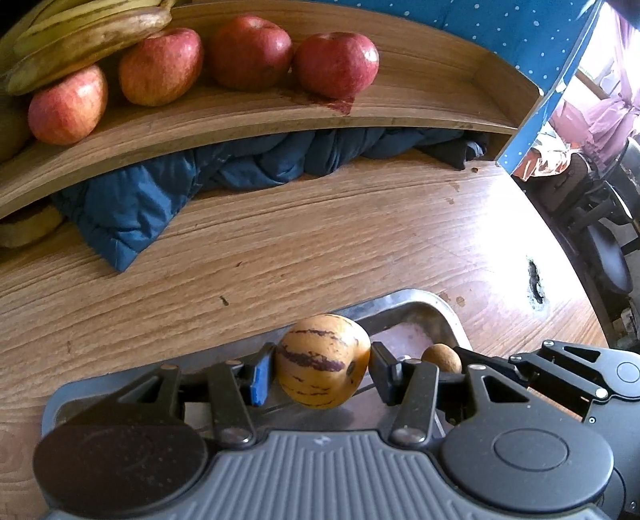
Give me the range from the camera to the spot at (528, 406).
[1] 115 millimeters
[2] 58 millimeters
[2] 58 millimeters
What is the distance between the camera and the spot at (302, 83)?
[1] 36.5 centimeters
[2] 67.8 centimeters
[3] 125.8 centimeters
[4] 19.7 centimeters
[4] 19.7 centimeters
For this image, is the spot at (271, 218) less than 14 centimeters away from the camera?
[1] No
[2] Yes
[1] No
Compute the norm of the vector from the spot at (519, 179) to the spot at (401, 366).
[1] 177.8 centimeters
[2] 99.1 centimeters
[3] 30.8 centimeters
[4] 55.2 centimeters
[1] 177.8 centimeters
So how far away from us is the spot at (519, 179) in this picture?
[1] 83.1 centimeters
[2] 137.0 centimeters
[2] 137.0 centimeters
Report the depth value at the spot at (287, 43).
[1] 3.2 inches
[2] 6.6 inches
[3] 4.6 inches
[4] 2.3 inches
[2] 6.6 inches
